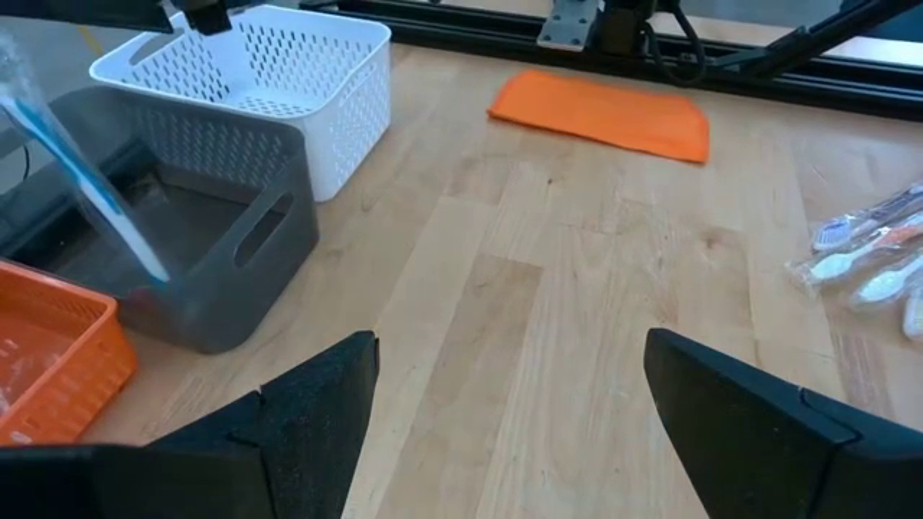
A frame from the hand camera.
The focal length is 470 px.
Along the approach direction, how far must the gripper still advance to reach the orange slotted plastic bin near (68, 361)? 10cm
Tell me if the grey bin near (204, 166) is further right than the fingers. nope
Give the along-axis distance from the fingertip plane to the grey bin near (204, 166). 28cm
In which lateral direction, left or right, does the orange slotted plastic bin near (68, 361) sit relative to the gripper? left
